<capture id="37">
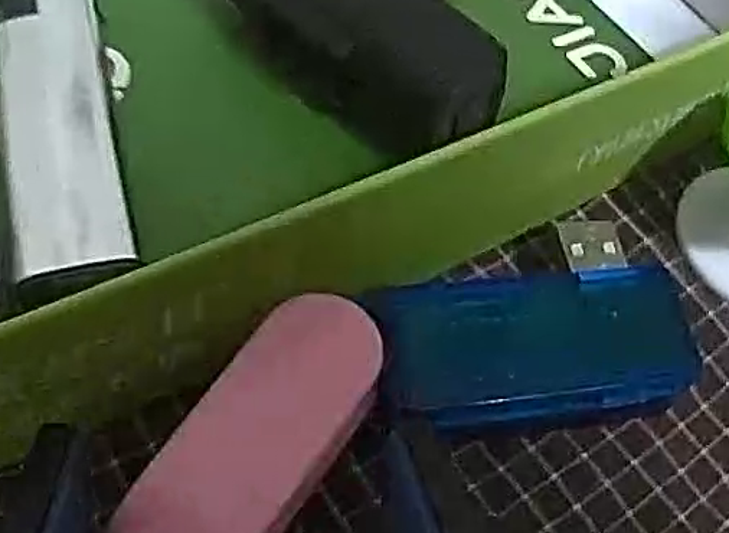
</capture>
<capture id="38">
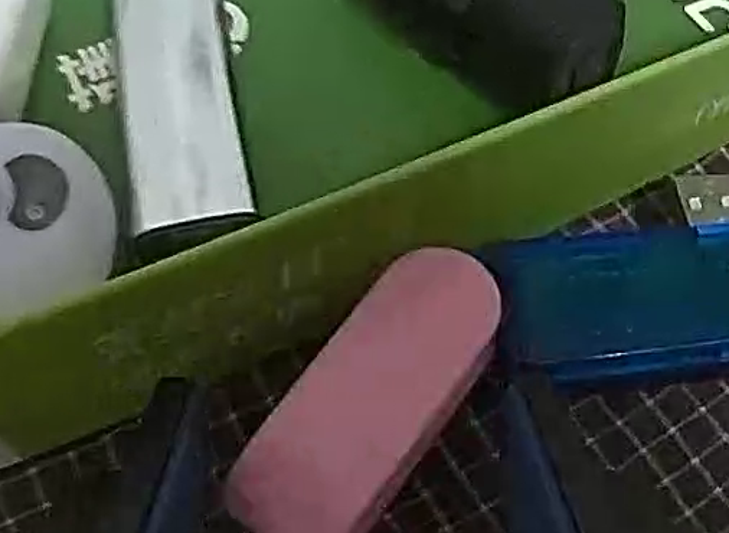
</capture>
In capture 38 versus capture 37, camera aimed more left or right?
Left
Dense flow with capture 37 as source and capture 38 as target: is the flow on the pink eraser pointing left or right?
Right
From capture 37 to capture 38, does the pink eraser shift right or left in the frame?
Right
